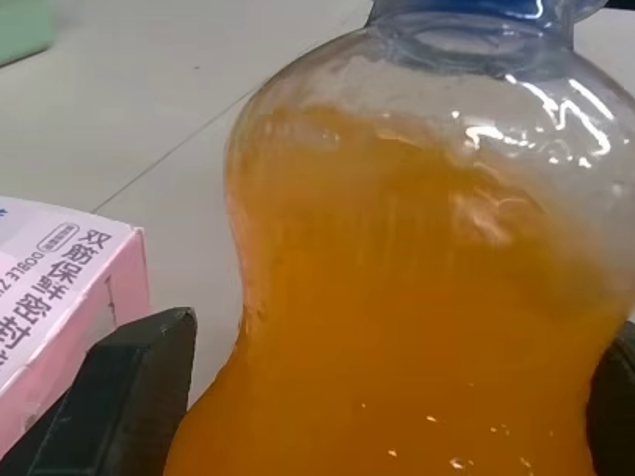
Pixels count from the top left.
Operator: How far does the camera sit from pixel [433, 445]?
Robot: ~65 millimetres
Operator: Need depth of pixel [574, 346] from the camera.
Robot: ~70 millimetres
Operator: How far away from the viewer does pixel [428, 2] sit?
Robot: ~72 millimetres
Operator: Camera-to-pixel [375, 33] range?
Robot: ~75 millimetres
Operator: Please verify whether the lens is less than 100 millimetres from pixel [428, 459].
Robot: yes
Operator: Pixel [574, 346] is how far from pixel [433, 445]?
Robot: ~20 millimetres
